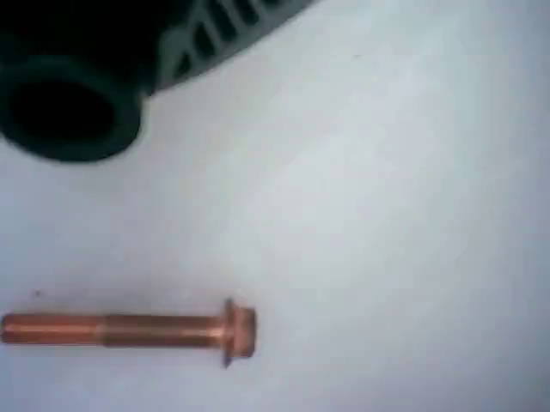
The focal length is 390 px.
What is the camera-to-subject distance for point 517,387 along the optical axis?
0.212 m

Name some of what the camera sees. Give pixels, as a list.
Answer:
- paper (369, 206)
